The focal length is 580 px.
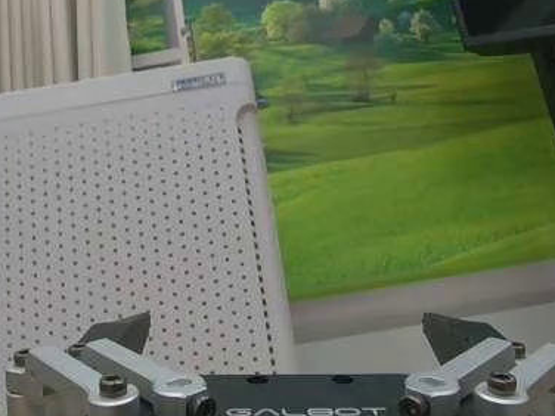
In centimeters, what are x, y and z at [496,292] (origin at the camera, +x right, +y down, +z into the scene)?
(44.6, 17.4, 120.9)

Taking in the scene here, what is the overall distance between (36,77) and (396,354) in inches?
36.98

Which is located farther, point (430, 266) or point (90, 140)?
point (430, 266)

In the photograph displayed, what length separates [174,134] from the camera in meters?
0.755

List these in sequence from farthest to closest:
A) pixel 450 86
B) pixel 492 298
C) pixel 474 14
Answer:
1. pixel 450 86
2. pixel 492 298
3. pixel 474 14

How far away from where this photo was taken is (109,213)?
0.730 metres

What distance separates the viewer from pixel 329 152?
1.298 m

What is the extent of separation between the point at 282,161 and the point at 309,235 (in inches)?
6.96

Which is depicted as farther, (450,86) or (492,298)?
(450,86)

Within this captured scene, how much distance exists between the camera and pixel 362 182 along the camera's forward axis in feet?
4.193

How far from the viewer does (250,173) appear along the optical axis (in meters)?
0.747

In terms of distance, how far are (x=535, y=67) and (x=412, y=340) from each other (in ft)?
2.019

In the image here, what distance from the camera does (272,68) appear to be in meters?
1.355

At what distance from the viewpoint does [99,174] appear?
74.4 cm

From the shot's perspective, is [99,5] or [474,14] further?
[99,5]

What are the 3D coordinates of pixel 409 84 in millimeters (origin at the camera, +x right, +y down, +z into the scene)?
(299, -281, 1331)

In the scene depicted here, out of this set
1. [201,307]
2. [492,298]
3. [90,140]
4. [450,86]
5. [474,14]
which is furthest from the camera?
[450,86]

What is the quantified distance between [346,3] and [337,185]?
456mm

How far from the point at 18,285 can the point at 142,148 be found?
0.230 m

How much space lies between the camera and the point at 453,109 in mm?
1312

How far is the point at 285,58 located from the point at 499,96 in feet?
1.615

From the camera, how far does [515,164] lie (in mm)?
1275

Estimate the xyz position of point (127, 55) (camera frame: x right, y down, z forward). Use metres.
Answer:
(-0.339, -0.343, 1.290)
